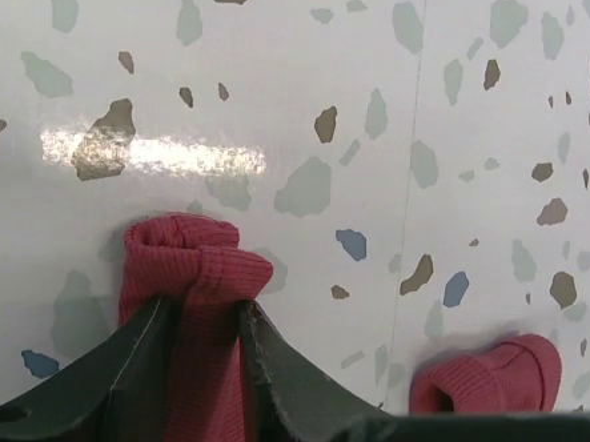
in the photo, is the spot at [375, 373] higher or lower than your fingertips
lower
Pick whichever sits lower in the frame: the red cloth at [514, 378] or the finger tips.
the red cloth at [514, 378]
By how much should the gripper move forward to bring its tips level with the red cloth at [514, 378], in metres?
0.005
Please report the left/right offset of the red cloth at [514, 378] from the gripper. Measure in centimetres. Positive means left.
-11.6
